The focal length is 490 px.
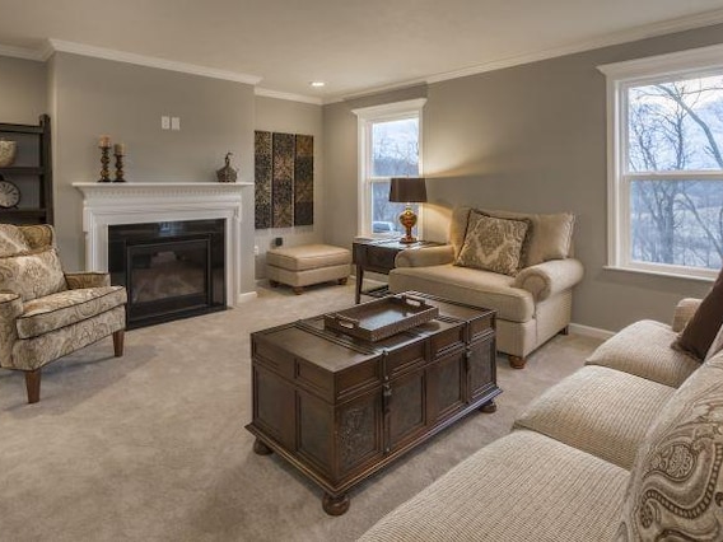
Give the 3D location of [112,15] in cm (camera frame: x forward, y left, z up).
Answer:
(322, 166, 170)

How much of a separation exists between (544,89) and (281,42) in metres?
2.21

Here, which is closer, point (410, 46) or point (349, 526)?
point (349, 526)

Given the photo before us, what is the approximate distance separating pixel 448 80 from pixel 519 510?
448 centimetres

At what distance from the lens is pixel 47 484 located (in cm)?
198

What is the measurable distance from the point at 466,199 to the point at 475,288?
1559 mm

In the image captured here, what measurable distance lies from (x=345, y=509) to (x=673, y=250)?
322cm

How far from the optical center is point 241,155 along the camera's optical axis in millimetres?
5056

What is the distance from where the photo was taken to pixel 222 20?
3.36 m

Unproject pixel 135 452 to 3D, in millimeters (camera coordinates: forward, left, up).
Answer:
(2232, 1043, -837)

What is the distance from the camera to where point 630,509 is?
0.72 metres

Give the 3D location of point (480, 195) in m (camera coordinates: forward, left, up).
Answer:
(4.73, -1.14, 0.73)

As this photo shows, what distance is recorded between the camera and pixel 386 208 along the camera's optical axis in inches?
229

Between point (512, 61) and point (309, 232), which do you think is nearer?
point (512, 61)

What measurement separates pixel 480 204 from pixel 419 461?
3.08m

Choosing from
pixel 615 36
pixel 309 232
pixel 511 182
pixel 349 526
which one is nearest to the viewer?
pixel 349 526

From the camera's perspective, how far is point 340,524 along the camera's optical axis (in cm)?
176

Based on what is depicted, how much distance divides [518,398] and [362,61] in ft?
10.5

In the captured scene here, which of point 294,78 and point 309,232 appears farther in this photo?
point 309,232

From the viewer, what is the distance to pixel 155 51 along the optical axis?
160 inches

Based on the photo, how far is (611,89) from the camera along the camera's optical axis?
3.80 meters

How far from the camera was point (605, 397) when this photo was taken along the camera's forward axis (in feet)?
5.64

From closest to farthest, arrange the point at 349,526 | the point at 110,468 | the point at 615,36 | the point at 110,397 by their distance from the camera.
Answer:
the point at 349,526, the point at 110,468, the point at 110,397, the point at 615,36
